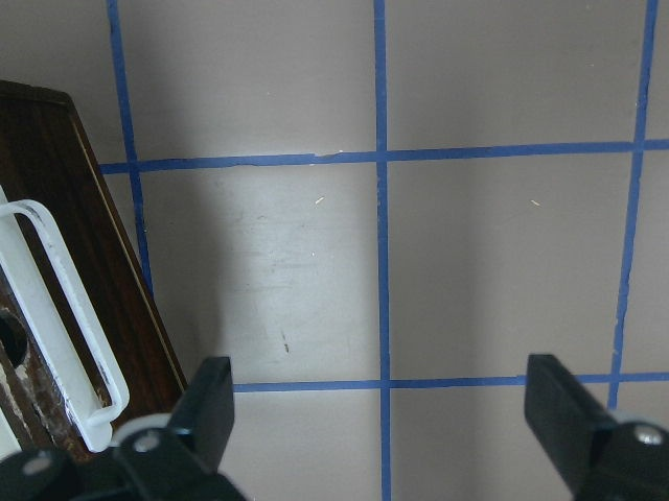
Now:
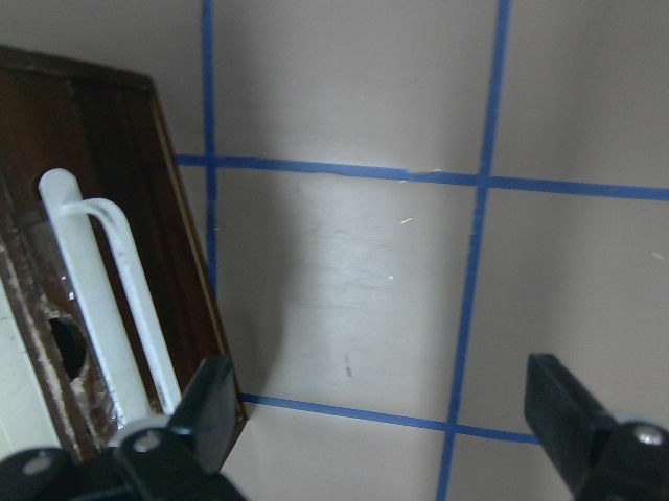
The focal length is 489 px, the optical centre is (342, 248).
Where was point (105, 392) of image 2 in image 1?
[49, 378]
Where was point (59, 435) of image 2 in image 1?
[7, 415]
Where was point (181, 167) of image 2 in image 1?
[105, 175]
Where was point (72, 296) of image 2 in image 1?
[9, 291]
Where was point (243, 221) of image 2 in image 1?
[170, 219]
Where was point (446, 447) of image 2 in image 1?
[384, 402]
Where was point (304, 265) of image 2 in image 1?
[233, 253]
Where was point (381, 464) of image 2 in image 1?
[328, 431]
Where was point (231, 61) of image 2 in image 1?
[141, 72]
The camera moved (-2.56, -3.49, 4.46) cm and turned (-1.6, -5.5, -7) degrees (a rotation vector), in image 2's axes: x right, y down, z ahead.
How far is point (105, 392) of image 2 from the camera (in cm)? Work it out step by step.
Match in image 1: (49, 378)
Lens distortion: small
With the camera's turn undone = (49, 378) rotated by (1.6, 5.5, 7) degrees = (99, 326)
Disparity in y = 326 - 392 = -66 px
Pixels from centre = 326 - 248 = 78 px
Depth = (focal length * move down - pixels from centre * move ahead) / disparity = (489 * (-3.49) - 78 * 4.46) / (-66) = (-1706.61 - 347.88) / (-66) = -2054.49 / (-66) = 31.1 cm
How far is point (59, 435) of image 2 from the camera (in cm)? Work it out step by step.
Match in image 1: (7, 415)
Lens distortion: small
With the camera's turn undone = (7, 415) rotated by (1.6, 5.5, 7) degrees = (59, 354)
Disparity in y = 354 - 435 = -81 px
Pixels from centre = 354 - 248 = 106 px
Depth = (focal length * move down - pixels from centre * move ahead) / disparity = (489 * (-3.49) - 106 * 4.46) / (-81) = (-1706.61 - 472.76) / (-81) = -2179.37 / (-81) = 26.9 cm
